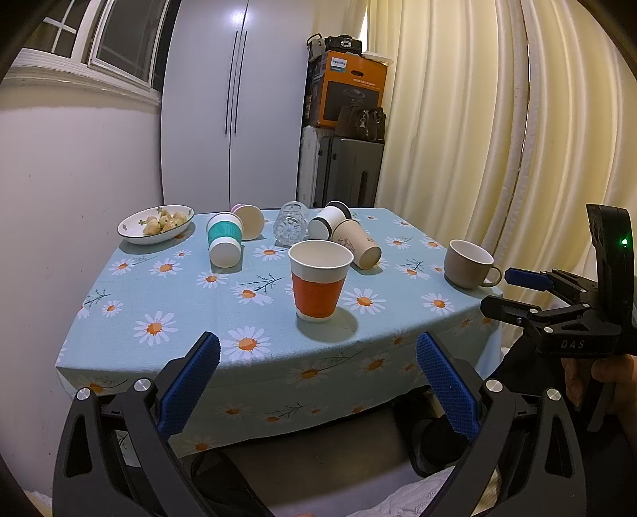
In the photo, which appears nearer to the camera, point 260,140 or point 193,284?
point 193,284

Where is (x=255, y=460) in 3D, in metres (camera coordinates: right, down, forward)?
(-0.158, 0.476, 0.449)

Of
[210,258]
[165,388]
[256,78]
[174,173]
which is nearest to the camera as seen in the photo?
[165,388]

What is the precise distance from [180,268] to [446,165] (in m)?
1.220

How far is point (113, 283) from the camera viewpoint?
12.72 inches

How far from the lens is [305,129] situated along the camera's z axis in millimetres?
1579

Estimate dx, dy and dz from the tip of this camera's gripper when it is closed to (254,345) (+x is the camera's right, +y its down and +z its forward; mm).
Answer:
(-77, 60, 145)

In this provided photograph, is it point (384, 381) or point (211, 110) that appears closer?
point (384, 381)

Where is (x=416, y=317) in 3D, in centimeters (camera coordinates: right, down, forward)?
(14.7, 7.8, 34.7)

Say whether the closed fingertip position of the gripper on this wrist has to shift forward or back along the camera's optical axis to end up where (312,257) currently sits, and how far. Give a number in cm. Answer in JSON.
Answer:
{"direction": "forward", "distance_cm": 18.7}

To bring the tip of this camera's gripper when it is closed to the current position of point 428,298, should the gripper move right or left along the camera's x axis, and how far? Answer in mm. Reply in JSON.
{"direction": "right", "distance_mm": 189}

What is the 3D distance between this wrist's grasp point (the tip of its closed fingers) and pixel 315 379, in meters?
0.215

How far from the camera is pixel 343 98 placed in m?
1.292

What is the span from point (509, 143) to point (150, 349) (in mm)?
1215

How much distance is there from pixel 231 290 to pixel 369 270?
249mm

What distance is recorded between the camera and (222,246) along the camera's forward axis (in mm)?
384

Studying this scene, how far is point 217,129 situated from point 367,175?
41.43 inches

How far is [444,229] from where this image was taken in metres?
1.129

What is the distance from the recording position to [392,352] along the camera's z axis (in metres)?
0.342

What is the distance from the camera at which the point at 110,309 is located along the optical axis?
0.272 meters

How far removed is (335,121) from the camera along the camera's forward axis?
1.370 metres

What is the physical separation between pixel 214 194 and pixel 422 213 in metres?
1.392

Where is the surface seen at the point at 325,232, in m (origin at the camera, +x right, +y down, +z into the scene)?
(0.012, -0.070, 0.510)

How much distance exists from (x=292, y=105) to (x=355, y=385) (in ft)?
5.719

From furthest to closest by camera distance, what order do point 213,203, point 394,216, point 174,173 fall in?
point 213,203 → point 174,173 → point 394,216

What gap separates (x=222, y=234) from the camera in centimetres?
39.6

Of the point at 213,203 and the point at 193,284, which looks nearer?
the point at 193,284
